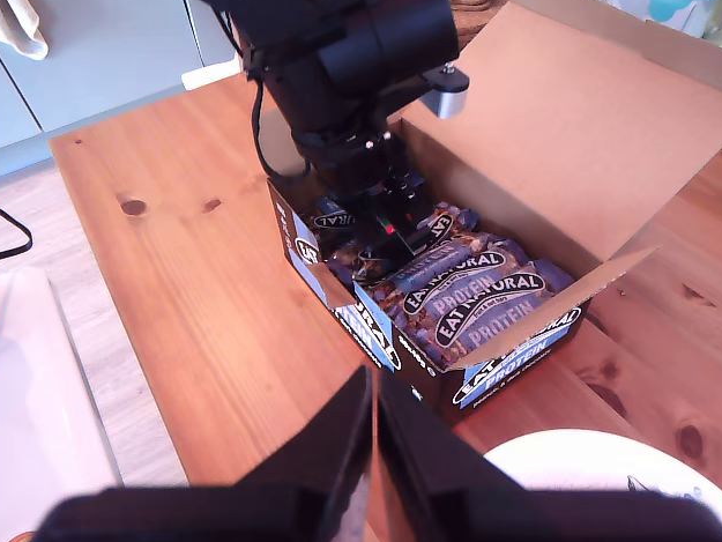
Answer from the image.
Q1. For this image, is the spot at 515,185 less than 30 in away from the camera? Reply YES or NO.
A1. YES

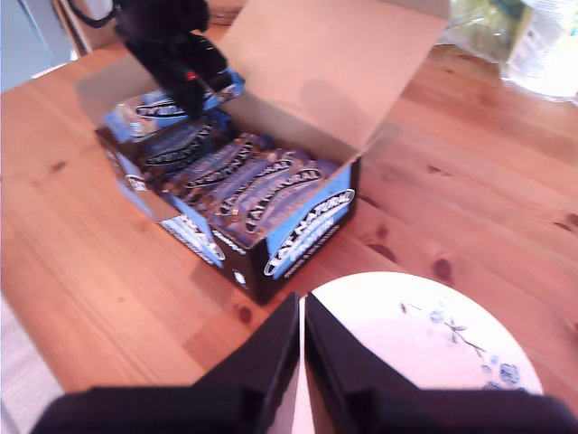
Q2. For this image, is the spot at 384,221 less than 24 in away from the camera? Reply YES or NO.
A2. YES

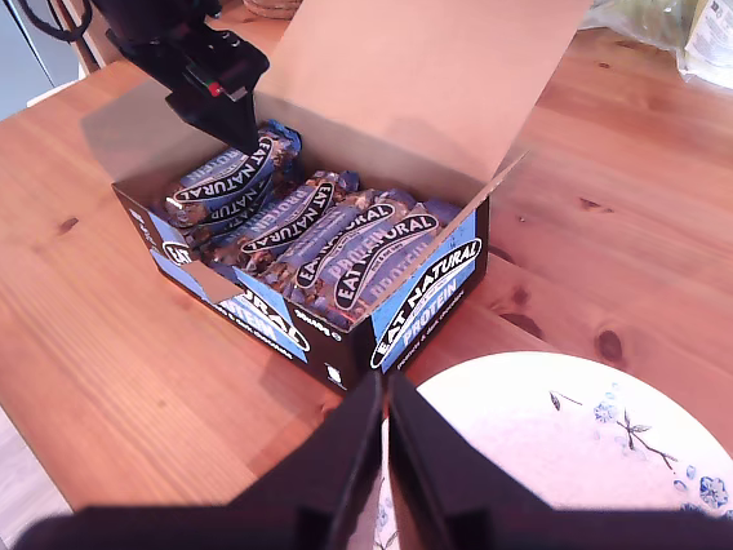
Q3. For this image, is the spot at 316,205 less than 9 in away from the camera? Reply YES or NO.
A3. NO

